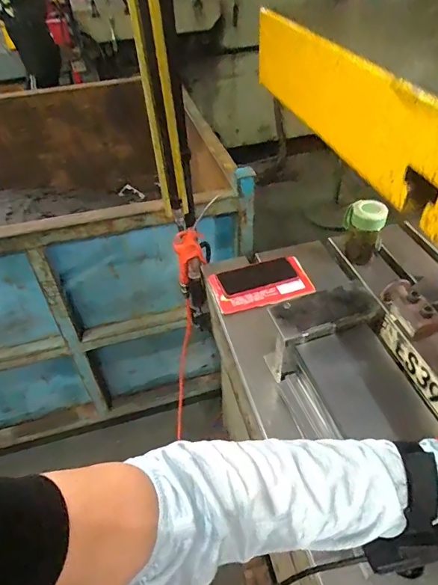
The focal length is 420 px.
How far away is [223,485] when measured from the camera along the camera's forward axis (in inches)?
11.93

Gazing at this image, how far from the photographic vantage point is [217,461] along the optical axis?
1.019 feet

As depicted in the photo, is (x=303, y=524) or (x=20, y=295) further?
(x=20, y=295)

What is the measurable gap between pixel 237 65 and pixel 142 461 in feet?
9.21

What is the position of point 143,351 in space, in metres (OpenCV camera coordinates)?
(-0.273, 0.211, 1.506)

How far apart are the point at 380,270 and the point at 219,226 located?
0.46 meters

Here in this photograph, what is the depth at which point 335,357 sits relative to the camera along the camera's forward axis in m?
0.63

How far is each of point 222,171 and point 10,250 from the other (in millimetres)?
668

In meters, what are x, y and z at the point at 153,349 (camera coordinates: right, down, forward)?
(-0.238, 0.208, 1.519)

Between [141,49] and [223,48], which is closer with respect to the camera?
[141,49]

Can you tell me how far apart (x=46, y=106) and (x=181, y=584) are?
190.0 centimetres

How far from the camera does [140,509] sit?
0.27 meters

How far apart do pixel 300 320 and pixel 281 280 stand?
0.24 m

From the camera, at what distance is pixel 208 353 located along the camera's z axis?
165.8 cm

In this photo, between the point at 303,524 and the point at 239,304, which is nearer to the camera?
the point at 303,524

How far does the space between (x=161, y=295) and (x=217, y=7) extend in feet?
6.43

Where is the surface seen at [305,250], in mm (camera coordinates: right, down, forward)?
(202, -99, 978)

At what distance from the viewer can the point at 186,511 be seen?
0.910 ft

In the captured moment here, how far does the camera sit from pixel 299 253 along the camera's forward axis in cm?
97.8

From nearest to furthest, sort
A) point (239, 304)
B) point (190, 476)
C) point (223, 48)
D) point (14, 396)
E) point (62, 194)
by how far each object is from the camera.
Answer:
point (190, 476), point (239, 304), point (14, 396), point (62, 194), point (223, 48)

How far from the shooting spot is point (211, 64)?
8.376 ft

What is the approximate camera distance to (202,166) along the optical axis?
1.31 m

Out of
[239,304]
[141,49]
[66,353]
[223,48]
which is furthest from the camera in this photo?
[223,48]
